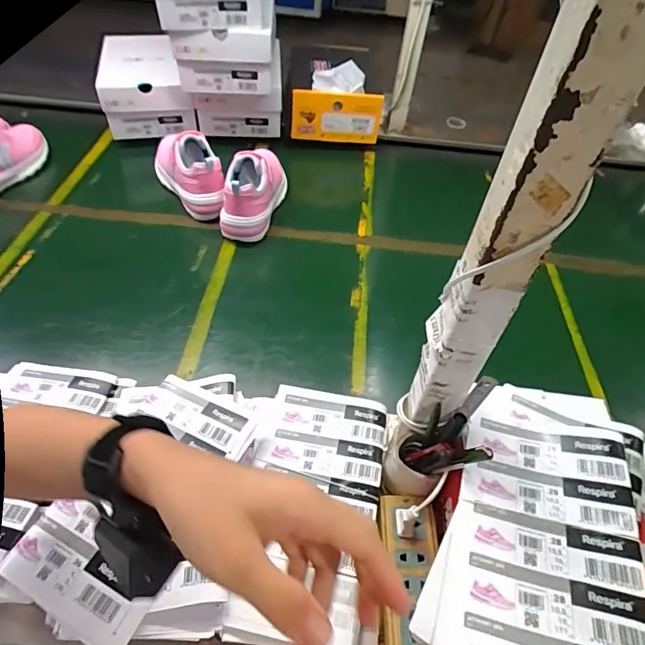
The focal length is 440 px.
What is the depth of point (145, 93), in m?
0.974
